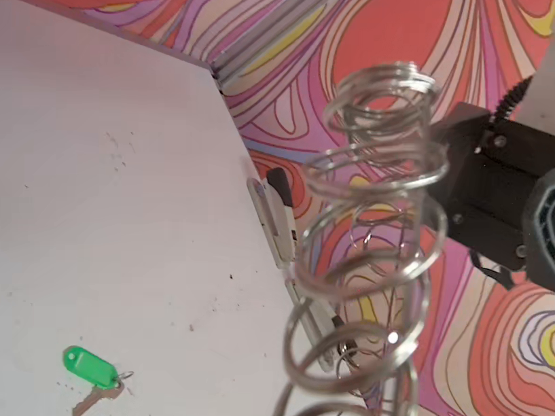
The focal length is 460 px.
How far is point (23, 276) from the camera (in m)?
0.380
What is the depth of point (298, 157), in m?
0.866
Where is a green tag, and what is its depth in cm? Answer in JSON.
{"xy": [82, 361], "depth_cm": 39.1}
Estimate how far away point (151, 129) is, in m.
0.604
